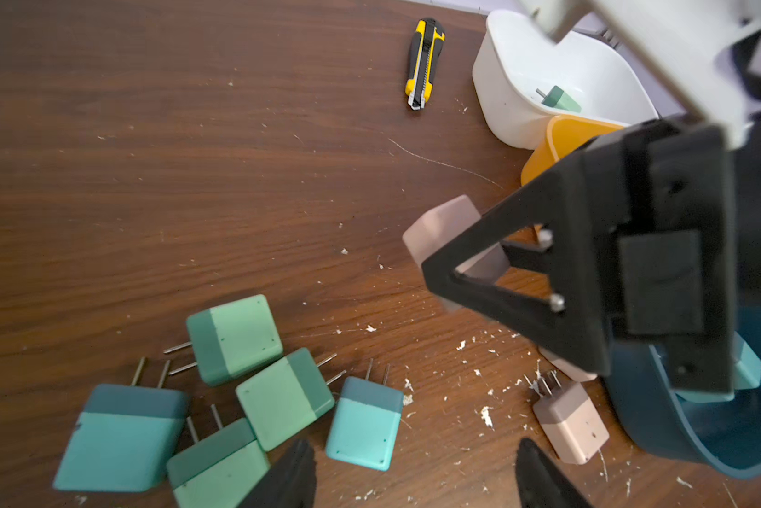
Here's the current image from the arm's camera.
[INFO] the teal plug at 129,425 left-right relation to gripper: left
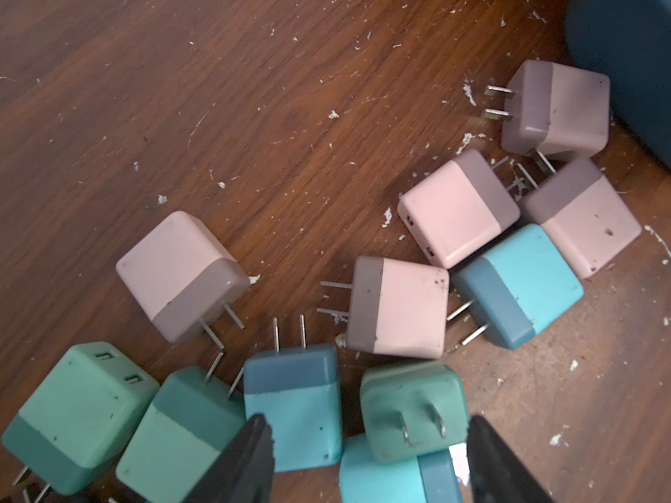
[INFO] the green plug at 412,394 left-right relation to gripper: right
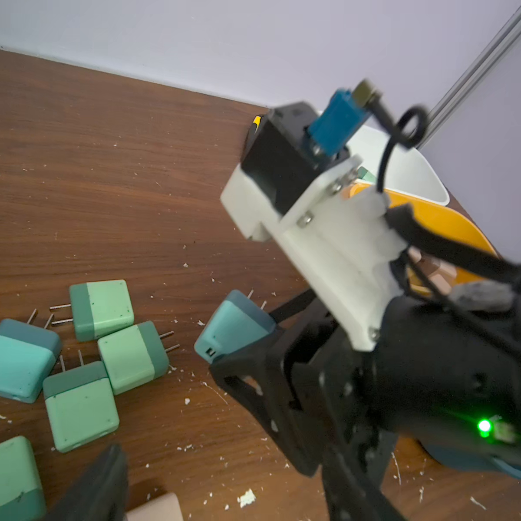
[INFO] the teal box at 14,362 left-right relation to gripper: left
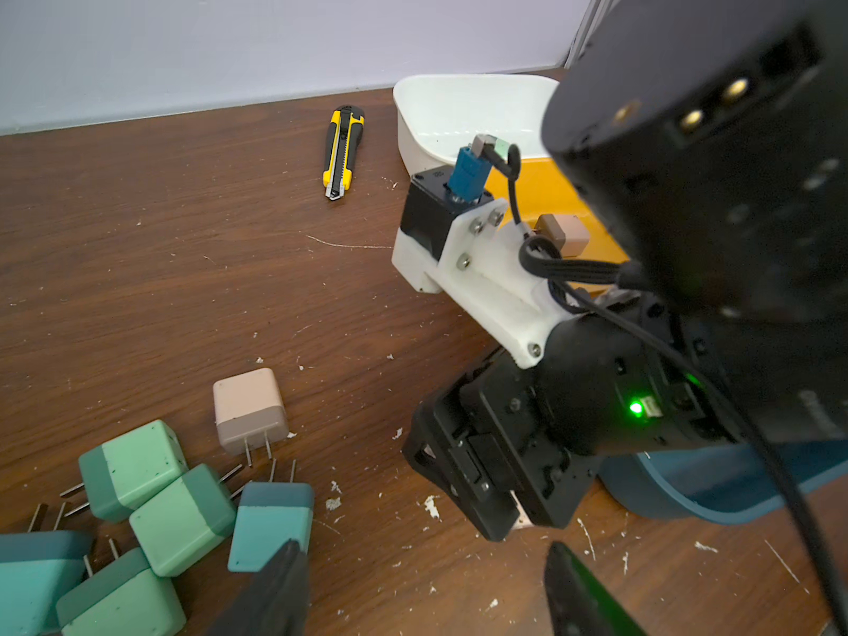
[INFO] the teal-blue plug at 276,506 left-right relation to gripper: left
